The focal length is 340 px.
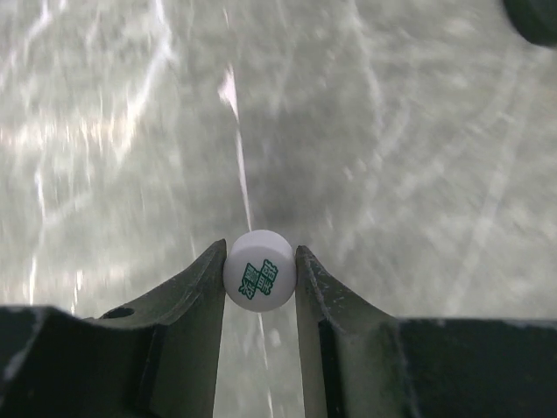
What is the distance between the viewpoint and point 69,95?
175 millimetres

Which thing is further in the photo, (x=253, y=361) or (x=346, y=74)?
(x=253, y=361)

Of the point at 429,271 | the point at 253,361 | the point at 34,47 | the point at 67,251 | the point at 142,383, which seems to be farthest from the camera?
the point at 429,271

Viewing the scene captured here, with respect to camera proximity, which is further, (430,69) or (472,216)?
(472,216)

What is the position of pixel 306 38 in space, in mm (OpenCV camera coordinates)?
(16, -101, 202)

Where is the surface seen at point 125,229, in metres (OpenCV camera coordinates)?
(-0.087, 0.012, 0.195)

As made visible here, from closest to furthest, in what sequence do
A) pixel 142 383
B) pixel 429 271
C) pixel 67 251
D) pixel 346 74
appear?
pixel 142 383 → pixel 67 251 → pixel 346 74 → pixel 429 271

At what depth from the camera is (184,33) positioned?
184mm

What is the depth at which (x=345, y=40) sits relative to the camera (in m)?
0.208

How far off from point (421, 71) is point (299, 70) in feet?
0.280

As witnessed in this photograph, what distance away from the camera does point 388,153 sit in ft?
0.755

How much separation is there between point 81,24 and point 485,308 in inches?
13.41

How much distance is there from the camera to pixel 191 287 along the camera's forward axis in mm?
94

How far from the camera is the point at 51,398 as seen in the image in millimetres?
38

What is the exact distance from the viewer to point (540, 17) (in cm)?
22.5

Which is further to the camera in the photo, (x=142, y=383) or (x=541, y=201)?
(x=541, y=201)

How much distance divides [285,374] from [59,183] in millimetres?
189

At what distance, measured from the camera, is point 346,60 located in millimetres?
211

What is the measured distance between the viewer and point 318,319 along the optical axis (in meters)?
0.075

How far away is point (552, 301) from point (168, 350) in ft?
1.167

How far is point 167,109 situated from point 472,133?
0.683ft

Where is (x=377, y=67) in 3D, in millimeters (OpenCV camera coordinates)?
(63, -90, 217)
